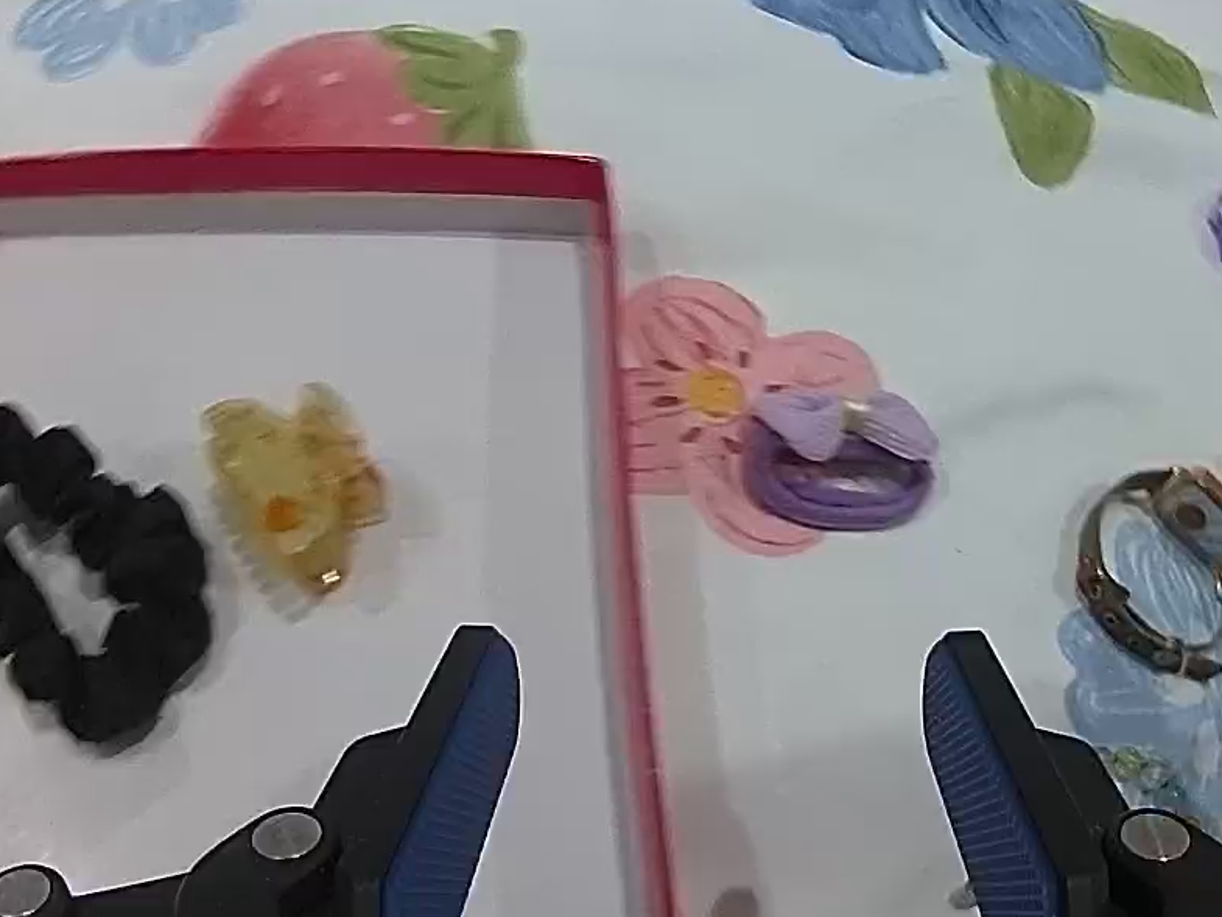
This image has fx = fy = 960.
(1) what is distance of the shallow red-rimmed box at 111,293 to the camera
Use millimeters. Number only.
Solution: 220
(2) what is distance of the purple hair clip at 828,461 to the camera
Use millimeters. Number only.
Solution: 247
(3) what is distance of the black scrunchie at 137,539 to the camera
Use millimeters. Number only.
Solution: 176
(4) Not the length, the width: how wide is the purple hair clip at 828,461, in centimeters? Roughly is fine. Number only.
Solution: 3
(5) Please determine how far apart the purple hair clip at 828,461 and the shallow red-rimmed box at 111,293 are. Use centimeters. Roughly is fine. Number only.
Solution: 20
